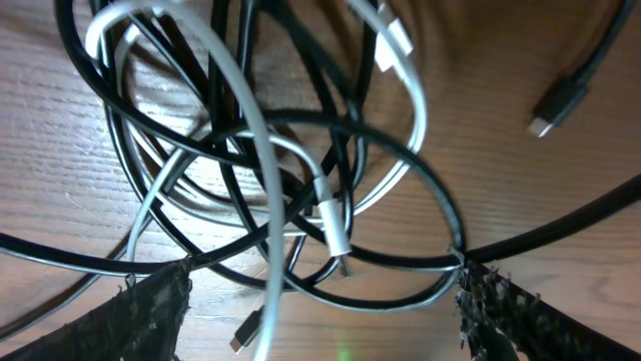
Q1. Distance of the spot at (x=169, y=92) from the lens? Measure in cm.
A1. 12.2 centimeters

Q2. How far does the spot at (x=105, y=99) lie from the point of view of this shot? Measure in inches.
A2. 4.4 inches

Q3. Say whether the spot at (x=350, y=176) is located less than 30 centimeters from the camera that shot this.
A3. yes

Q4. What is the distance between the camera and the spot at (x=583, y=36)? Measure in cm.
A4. 13.8 centimeters

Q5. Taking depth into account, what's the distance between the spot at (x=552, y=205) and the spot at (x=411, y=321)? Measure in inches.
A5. 5.1 inches

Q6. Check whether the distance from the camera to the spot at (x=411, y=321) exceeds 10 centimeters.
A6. yes

